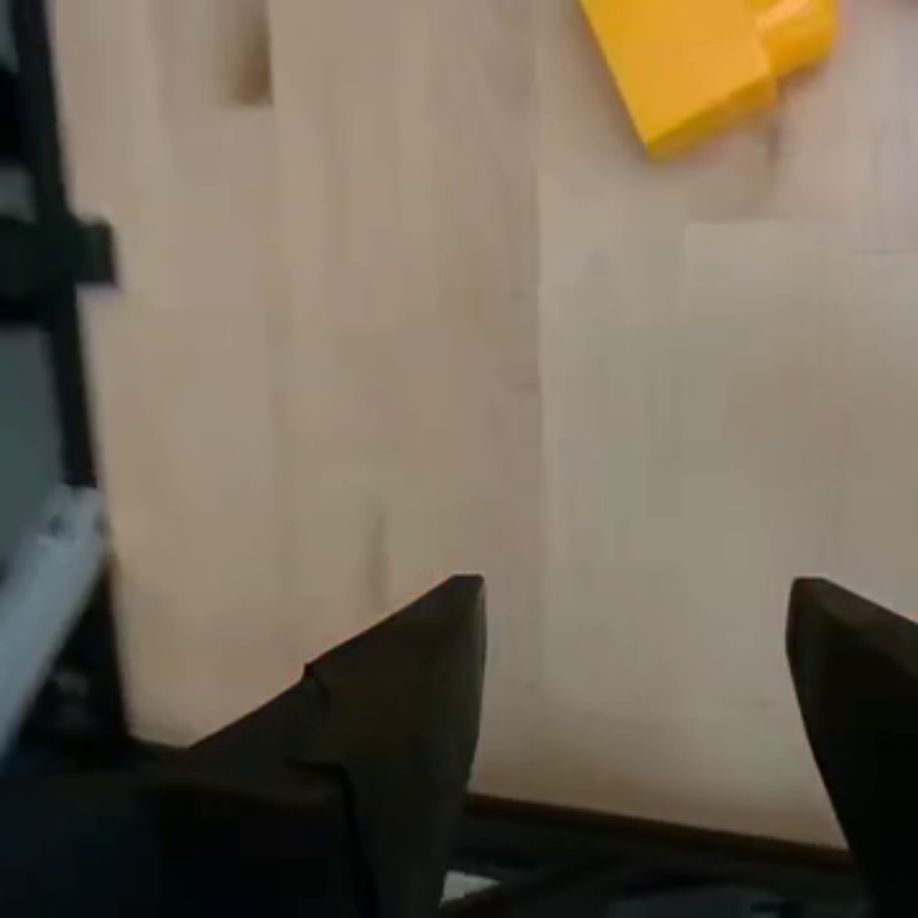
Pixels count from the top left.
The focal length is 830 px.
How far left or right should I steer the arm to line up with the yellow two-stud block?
Right 2.3cm.
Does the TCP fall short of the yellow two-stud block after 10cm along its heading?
Yes.
